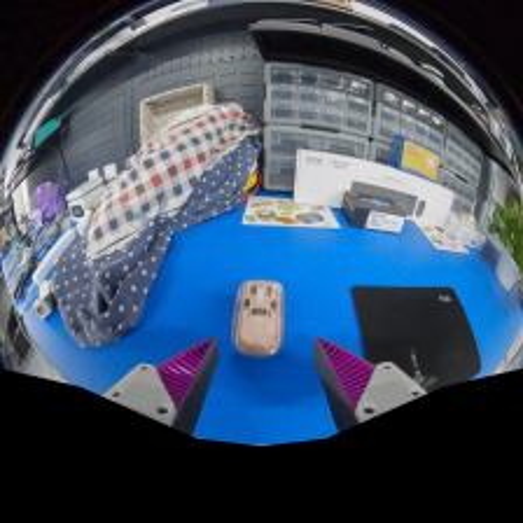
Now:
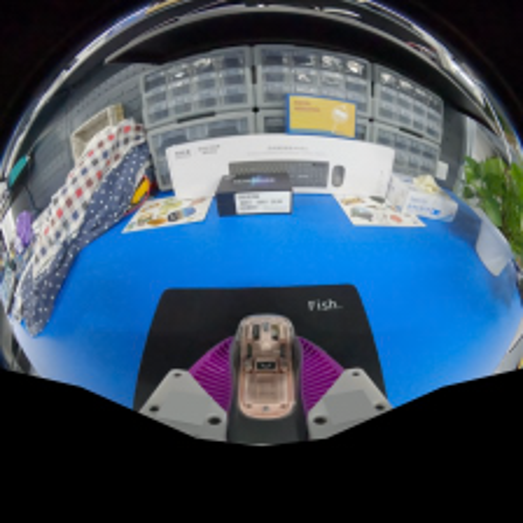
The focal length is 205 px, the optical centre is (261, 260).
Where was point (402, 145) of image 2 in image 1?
[454, 188]
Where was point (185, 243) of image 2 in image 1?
[337, 247]
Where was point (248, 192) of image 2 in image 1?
[379, 212]
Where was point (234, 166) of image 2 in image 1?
[356, 185]
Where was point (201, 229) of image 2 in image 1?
[341, 236]
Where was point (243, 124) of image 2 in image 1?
[360, 149]
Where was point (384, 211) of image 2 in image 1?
[446, 239]
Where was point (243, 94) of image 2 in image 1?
[364, 123]
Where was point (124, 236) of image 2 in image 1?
[248, 228]
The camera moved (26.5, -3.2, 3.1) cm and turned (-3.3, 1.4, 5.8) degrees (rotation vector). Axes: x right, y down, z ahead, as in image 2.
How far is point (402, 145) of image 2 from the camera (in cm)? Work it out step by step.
Same point in image 1: (454, 188)
Lens distortion: too large to triangulate
Estimated depth ≈ 39.8 cm
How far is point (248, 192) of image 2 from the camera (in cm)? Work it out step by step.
Same point in image 1: (379, 212)
Lens distortion: too large to triangulate
Estimated depth ≈ 36.6 cm
